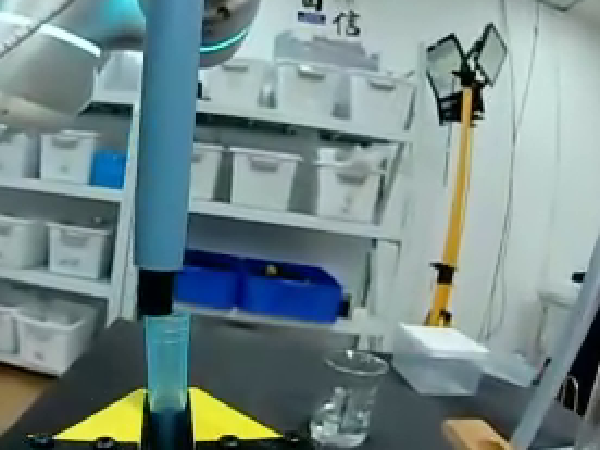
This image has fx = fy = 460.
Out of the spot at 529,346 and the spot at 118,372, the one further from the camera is the spot at 529,346.
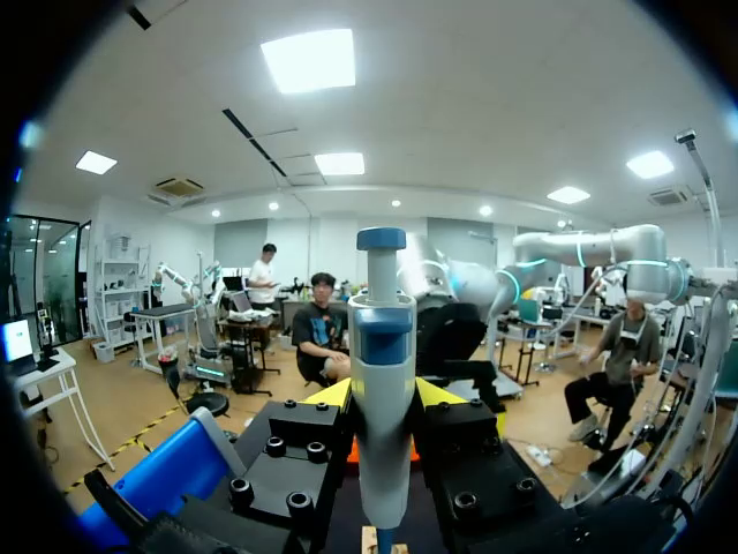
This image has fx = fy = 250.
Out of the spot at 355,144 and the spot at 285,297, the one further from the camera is the spot at 285,297.
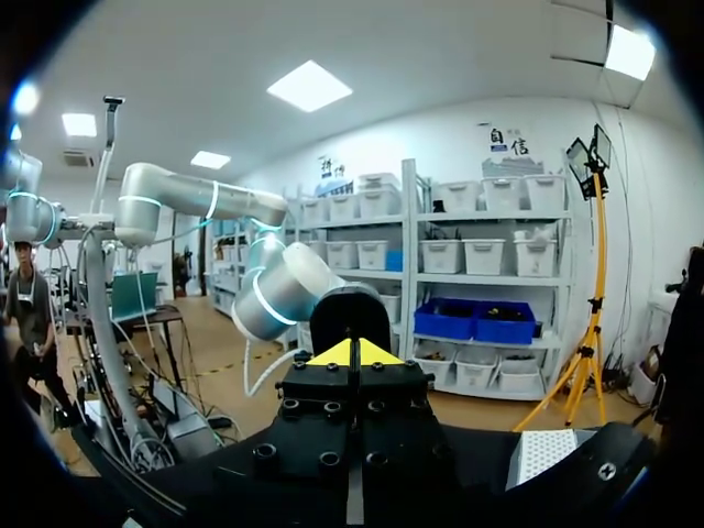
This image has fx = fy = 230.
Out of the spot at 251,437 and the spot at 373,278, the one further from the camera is the spot at 373,278.
